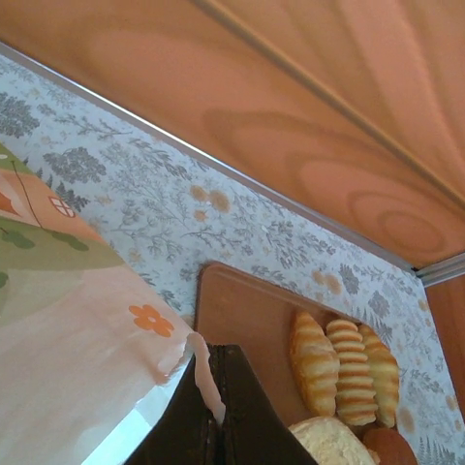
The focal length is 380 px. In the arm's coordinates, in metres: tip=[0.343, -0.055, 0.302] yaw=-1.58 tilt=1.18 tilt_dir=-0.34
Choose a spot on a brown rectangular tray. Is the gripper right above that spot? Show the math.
Brown rectangular tray: at (245, 310)
Going straight down, the gripper lands at: (35, 429)
Error right in the picture ≈ 0.264 m
Error up in the picture ≈ 0.175 m
Picture right, in the arm's axes = (cos(yaw), sin(yaw)) = (cos(-1.58), sin(-1.58)) = (-0.009, -1.000)
Picture up, in the arm's axes = (-sin(yaw), cos(yaw)) = (1.000, -0.009)
Move = error right × picture right + error up × picture up = 0.264 × (-0.009, -1.000) + 0.175 × (1.000, -0.009) = (0.173, -0.266) m
New position = tip + move = (0.343, -0.055) + (0.173, -0.266) = (0.516, -0.321) m
Length of the move = √(0.173² + (-0.266)²) = 0.317 m
Lined up (within 0.02 m)? 0.317 ≥ 0.02, so no
